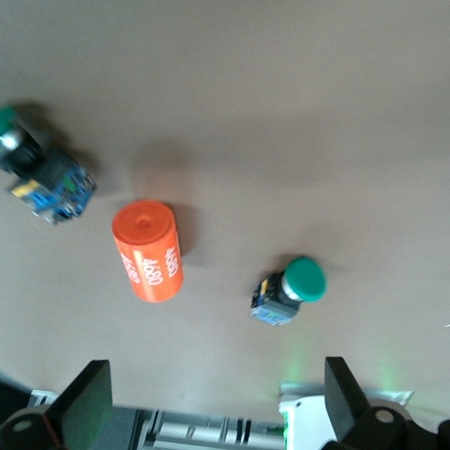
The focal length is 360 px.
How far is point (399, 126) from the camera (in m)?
0.205
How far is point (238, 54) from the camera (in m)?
0.186
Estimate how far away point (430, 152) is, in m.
0.214
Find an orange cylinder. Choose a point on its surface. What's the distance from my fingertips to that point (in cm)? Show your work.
Where the fingertips would meet: at (220, 366), depth ≈ 16.4 cm
Orange cylinder: at (147, 251), depth ≈ 25.7 cm
Ahead = object depth − fingertip depth = 25.7 − 16.4 = 9.3 cm
Right of the fingertips ≈ -5.7 cm
Down from the fingertips ≈ -4.6 cm
Straight-line distance = √(ahead² + right² + down²) = √(9.3² + (-5.7)² + (-4.6)²) = 11.8 cm
